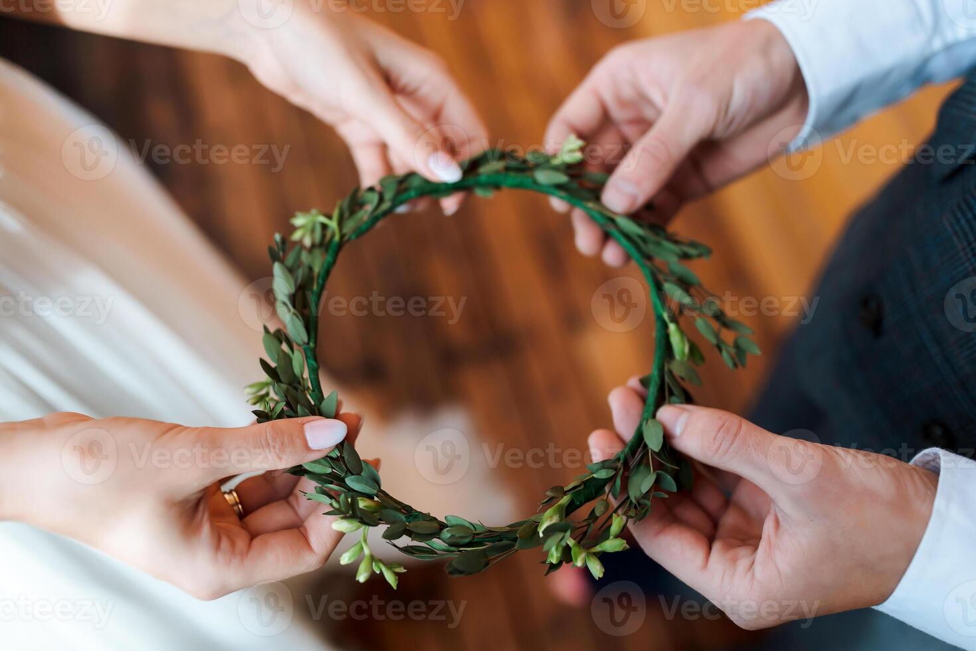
[request] How far away does the green leafy wreath sit from the point where this was shot? Reply in plain English.
[reply] From the viewpoint of this photo, the green leafy wreath is 39.4cm away.
[request] What's the spatial distance between the green leafy wreath seen at (591,488) and pixel (59,430)? Reply in plain English.
[reply] Measured in 3D, the distance from the green leafy wreath seen at (591,488) to pixel (59,430) is 21.2cm.
[request] How far off is pixel (59,430) from whoever took this picture? Reply in plain English.
[reply] The camera is separated from pixel (59,430) by 35.4cm.
